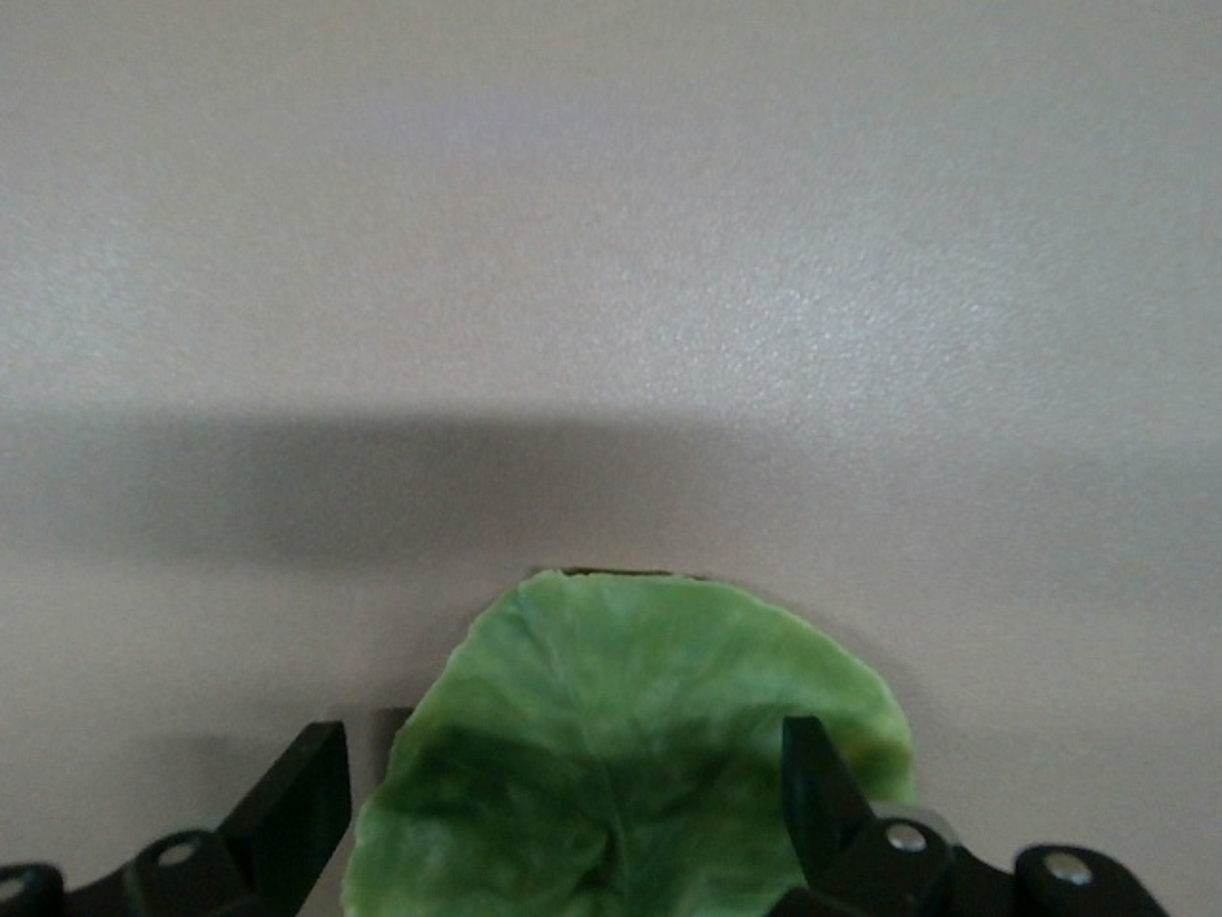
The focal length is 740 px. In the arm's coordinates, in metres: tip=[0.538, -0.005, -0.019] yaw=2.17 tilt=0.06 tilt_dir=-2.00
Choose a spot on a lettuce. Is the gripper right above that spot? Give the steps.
Lettuce: pixel (631, 757)
Where the gripper would land: (566, 730)
Gap right in the image ≈ 0.014 m
Gap up in the image ≈ 0.005 m (as if seen from straight overhead; perspective puts the point's pixel below the landing spot)
Image right, in the arm's axes = (cos(yaw), sin(yaw)) = (cos(2.17), sin(2.17)) = (-0.564, 0.826)
Image up, in the arm's axes = (-sin(yaw), cos(yaw)) = (-0.826, -0.564)
Move = gap right · image right + gap up · image up = 0.014 · (-0.564, 0.826) + 0.005 · (-0.826, -0.564) = (-0.012, 0.009) m
Target = tip + move = (0.538, -0.005) + (-0.012, 0.009) = (0.526, 0.004) m
Distance to move = √((-0.012)² + 0.009²) = 0.015 m
Lined up (within 0.02 m)? 0.015 < 0.02, so yes
